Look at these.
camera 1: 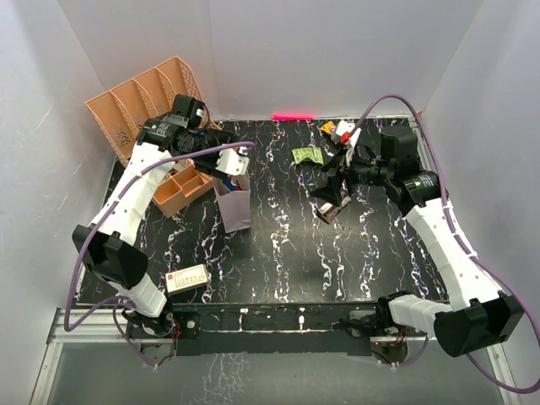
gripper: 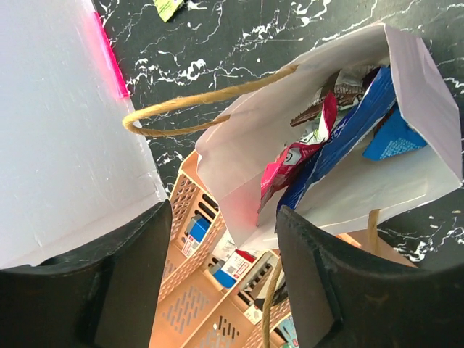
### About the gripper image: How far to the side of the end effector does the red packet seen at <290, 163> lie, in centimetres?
It's 4.3 centimetres right.

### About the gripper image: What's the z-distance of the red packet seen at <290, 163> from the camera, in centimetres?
I'd say 18.8 centimetres.

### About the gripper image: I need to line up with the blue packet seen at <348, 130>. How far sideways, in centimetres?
7.8 centimetres right.

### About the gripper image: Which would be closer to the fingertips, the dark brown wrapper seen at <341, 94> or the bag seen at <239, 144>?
The bag is nearer.

